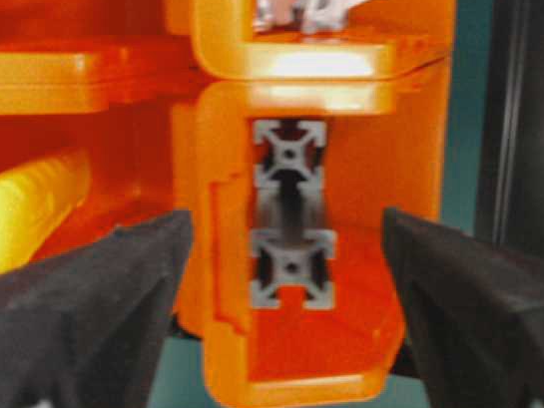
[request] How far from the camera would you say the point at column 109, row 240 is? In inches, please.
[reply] 4.8
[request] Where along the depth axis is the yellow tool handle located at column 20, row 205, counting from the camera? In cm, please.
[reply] 22.0
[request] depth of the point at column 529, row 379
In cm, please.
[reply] 8.1
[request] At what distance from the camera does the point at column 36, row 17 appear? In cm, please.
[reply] 28.5
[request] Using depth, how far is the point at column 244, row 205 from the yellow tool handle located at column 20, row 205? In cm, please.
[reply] 8.2
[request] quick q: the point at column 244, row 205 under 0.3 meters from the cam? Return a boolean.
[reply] true
